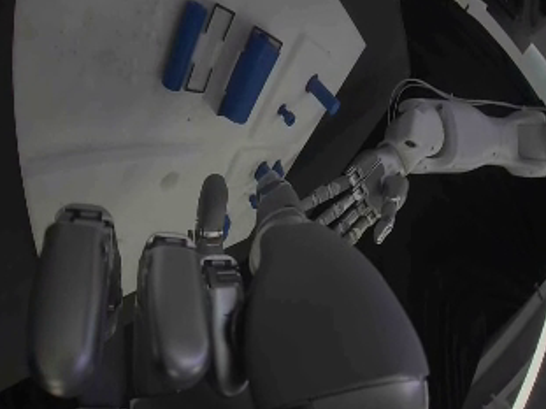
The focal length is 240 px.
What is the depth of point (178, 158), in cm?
22.8
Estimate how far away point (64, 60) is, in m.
0.100
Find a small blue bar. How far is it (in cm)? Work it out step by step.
Location: (193, 18)
Endpoints: (170, 89), (198, 4)
Size in pixels = sqrt((198 - 170)**2 + (89 - 4)**2) = 89 px
Actual size ~ 5.2 cm
Depth = focal length * actual size / size in pixels = 240 * 5.2 / 89 = 14.0 cm
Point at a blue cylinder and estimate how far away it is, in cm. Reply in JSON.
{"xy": [313, 85], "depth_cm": 26.4}
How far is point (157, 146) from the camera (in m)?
0.196
